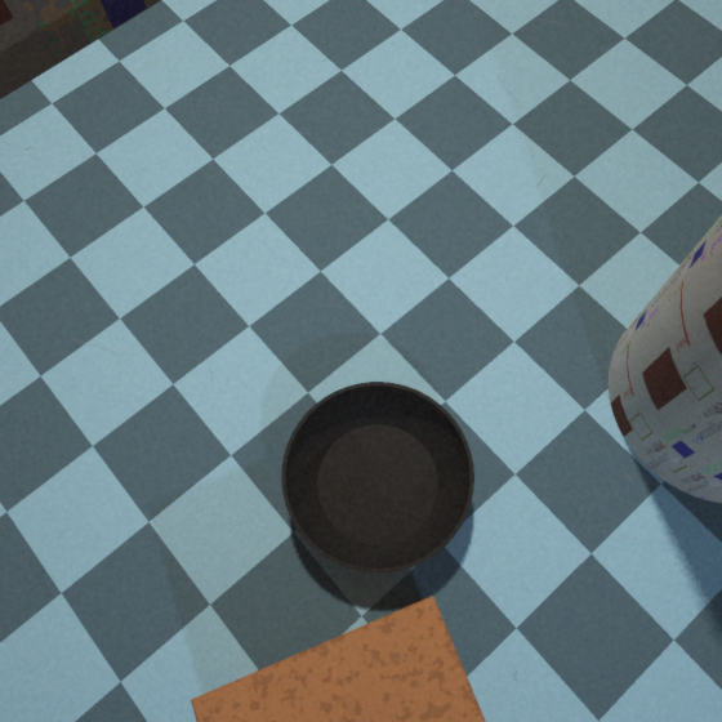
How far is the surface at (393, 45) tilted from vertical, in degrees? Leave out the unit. 90
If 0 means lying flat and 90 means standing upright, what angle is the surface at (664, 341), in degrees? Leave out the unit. 90
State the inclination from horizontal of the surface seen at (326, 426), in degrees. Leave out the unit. 57
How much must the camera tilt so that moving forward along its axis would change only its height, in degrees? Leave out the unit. 21
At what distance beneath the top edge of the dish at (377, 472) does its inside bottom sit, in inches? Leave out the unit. 0.9
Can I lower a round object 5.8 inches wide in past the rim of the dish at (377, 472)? No.
